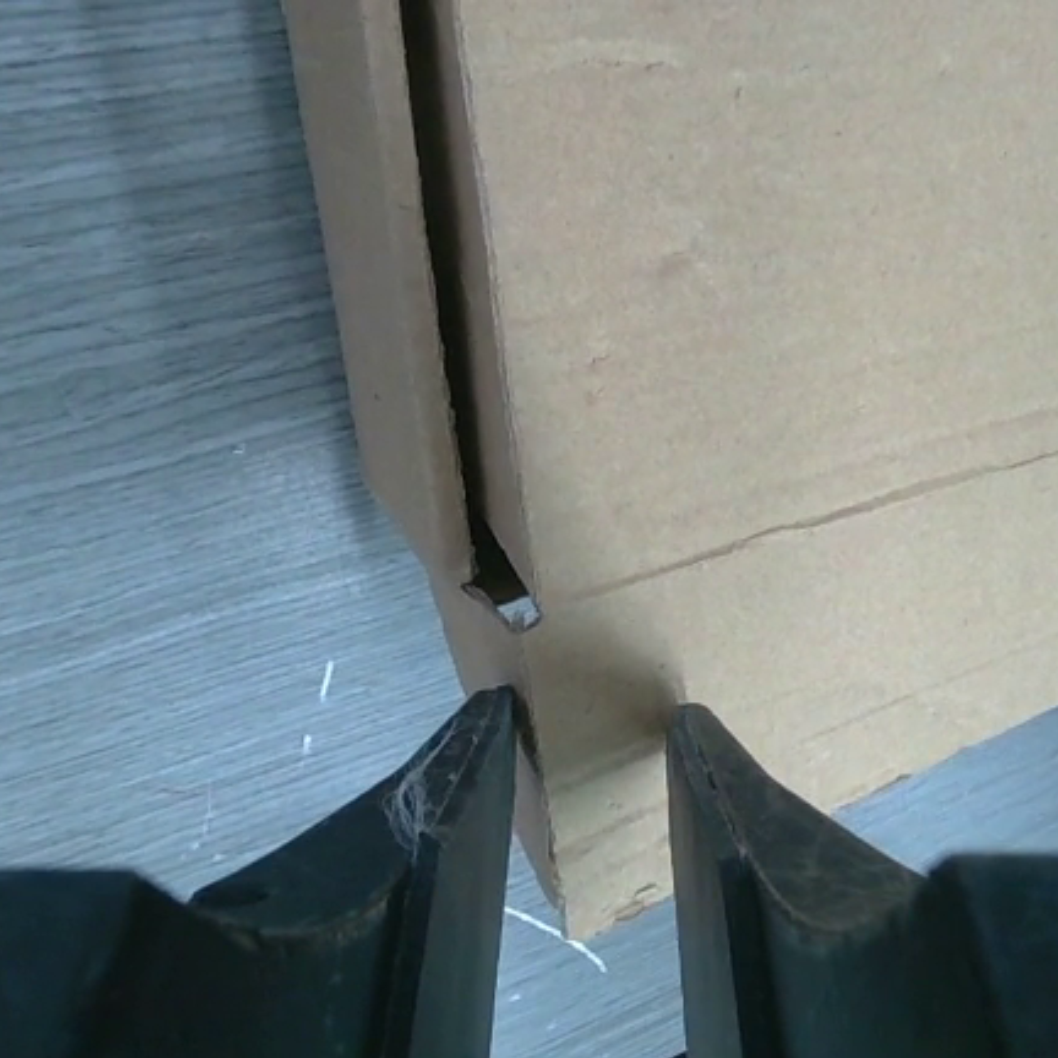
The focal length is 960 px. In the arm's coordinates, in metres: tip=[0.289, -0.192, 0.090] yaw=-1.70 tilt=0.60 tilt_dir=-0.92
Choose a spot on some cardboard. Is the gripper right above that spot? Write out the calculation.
Cardboard: at (914, 368)
Going straight down, the gripper lands at: (582, 701)
Error right in the picture ≈ 0.057 m
Error up in the picture ≈ 0.047 m
Picture right, in the arm's axes = (cos(yaw), sin(yaw)) = (cos(-1.70), sin(-1.70)) = (-0.129, -0.992)
Picture up, in the arm's axes = (-sin(yaw), cos(yaw)) = (0.992, -0.129)
Move = error right × picture right + error up × picture up = 0.057 × (-0.129, -0.992) + 0.047 × (0.992, -0.129) = (0.039, -0.063) m
Target = tip + move = (0.289, -0.192) + (0.039, -0.063) = (0.328, -0.255) m
Distance to move = √(0.039² + (-0.063)²) = 0.074 m
Lined up (within 0.02 m)? 0.074 ≥ 0.02, so no
